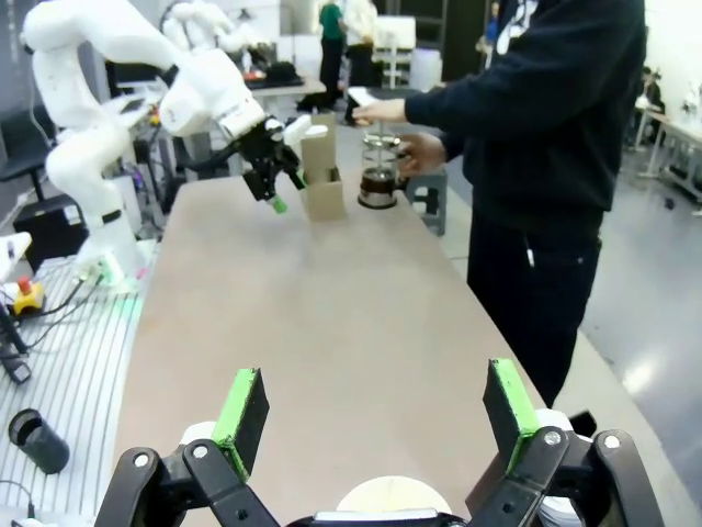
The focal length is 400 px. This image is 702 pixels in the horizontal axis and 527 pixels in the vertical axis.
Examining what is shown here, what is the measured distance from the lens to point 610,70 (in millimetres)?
470

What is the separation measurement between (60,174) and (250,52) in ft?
6.179

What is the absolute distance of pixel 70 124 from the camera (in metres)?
0.718

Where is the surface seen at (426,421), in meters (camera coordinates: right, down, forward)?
(0.097, 0.195, 0.495)

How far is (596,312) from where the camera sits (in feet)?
6.395

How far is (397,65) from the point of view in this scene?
5175 mm

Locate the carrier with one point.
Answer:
(323,176)

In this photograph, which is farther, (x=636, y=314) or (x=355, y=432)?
(x=636, y=314)

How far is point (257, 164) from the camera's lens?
2.303ft

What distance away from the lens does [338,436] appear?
0.478 metres

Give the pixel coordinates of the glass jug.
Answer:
(378, 176)

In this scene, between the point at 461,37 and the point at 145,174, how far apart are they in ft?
20.530

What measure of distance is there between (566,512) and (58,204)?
8.245ft

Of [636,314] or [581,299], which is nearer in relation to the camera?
[581,299]

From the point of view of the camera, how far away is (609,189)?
604mm

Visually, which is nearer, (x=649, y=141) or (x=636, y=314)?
(x=636, y=314)

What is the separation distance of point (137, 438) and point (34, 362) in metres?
0.509

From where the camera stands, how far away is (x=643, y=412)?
4.581ft

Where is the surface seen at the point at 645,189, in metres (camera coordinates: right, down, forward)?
(3.228, -0.915, 3.489)
